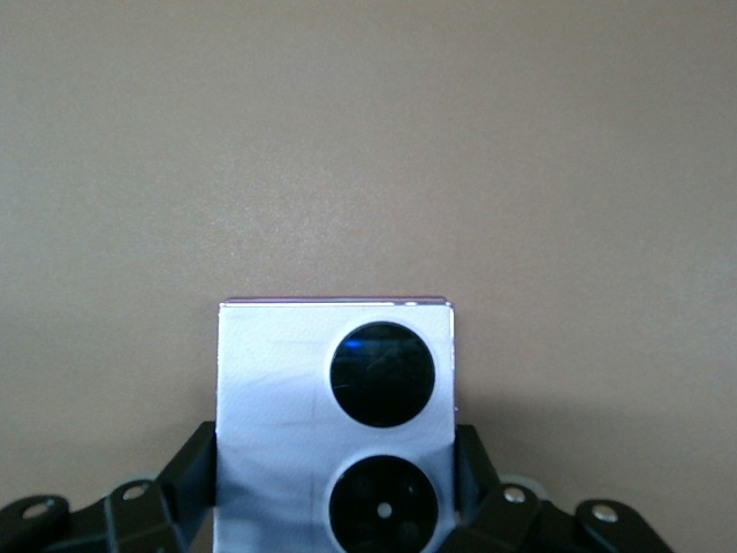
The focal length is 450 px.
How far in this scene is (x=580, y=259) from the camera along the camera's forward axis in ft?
0.532

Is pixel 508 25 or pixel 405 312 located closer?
pixel 405 312

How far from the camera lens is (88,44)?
0.562 ft

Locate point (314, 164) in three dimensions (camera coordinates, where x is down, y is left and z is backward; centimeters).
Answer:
(-4.3, 2.1, -16.6)

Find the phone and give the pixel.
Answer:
[335, 380]

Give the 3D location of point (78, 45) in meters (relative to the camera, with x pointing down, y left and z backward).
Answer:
(-0.090, 0.113, -0.171)

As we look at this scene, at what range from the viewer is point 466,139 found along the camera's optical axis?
0.168 meters

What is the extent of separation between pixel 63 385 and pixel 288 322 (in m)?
0.086

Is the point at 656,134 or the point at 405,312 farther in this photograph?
the point at 656,134

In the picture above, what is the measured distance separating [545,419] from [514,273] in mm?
52

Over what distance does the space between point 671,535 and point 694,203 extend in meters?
0.118

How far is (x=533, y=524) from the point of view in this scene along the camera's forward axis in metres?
0.098

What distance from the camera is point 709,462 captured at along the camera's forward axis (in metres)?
0.154

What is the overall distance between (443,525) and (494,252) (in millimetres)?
92

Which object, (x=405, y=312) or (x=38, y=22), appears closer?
(x=405, y=312)

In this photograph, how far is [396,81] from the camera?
6.71 inches

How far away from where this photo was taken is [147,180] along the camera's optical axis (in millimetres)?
165

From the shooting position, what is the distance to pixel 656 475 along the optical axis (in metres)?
0.153
